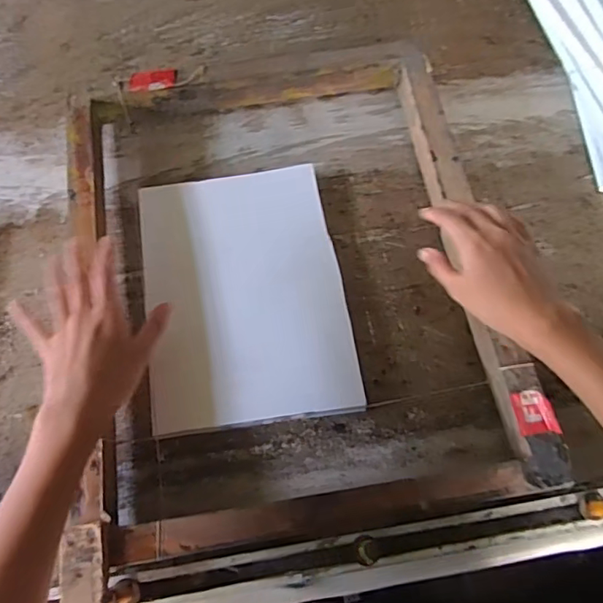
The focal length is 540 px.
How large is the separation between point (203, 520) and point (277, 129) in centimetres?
44.2

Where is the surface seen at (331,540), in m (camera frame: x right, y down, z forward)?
(0.024, 0.195, 0.427)

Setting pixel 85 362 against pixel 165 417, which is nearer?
pixel 85 362

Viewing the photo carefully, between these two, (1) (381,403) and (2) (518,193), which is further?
(2) (518,193)

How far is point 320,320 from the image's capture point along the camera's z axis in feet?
1.743

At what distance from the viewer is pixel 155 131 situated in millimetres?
646

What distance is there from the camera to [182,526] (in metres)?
0.418

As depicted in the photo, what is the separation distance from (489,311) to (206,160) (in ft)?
1.228

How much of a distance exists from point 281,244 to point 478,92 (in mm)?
321

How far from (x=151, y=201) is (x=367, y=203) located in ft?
0.769

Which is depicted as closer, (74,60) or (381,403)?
(381,403)

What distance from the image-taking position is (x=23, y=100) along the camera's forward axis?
66.5 cm

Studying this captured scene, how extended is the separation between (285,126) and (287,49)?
0.394ft

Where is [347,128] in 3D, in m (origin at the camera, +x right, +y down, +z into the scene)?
(0.054, -0.201, 0.651)

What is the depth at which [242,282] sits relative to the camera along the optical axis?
1.821 feet

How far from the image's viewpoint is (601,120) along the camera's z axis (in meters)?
0.596

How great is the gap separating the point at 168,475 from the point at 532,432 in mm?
318

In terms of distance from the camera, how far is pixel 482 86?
0.677 m

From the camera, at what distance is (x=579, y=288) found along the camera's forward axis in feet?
1.852

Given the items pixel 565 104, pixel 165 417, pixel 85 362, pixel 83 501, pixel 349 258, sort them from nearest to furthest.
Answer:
pixel 85 362 < pixel 83 501 < pixel 165 417 < pixel 349 258 < pixel 565 104

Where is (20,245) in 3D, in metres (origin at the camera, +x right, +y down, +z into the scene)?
(-0.303, -0.058, 0.585)

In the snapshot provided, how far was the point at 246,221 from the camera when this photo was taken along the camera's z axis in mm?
583

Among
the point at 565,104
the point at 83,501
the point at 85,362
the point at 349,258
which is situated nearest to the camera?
the point at 85,362
